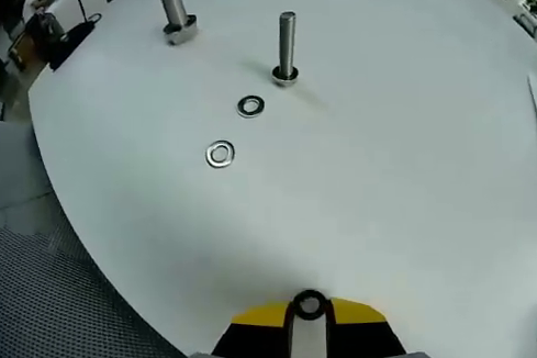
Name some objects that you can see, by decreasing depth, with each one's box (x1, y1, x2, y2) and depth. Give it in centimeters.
silver metal bolt: [272, 11, 299, 87]; 15.0 cm
metal washer: [205, 141, 235, 168]; 14.4 cm

